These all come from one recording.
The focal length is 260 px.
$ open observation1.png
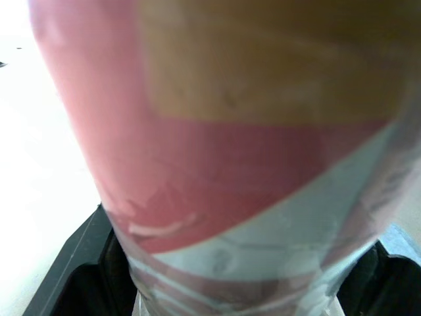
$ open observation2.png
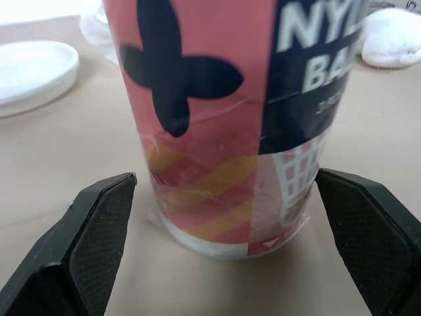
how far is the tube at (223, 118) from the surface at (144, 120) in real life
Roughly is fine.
Just about 23 mm.
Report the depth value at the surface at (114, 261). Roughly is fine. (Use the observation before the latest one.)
It's roughly 65 mm from the lens.
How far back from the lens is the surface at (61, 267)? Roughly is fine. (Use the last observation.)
54 mm or so.
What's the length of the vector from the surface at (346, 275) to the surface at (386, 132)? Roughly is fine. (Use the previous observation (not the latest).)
Roughly 39 mm.
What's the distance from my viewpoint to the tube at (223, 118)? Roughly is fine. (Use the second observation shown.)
I'd say 56 mm.
